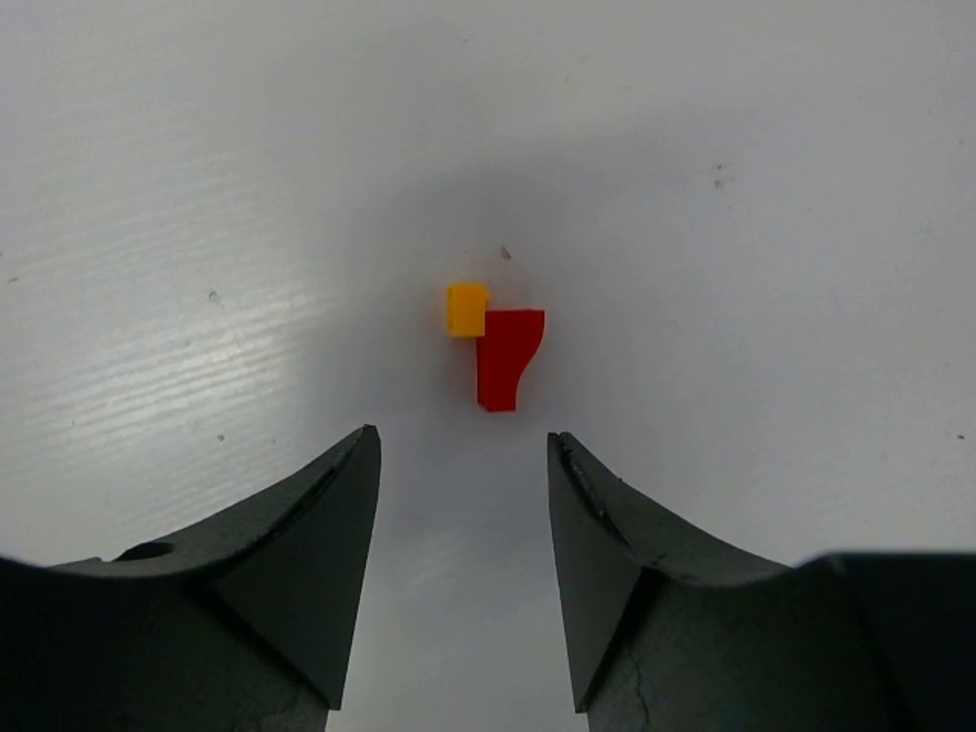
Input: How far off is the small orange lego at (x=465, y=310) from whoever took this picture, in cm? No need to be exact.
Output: about 18 cm
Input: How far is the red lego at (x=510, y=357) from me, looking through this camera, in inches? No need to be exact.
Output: about 7 in
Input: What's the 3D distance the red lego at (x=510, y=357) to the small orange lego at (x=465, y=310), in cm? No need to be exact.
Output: about 2 cm
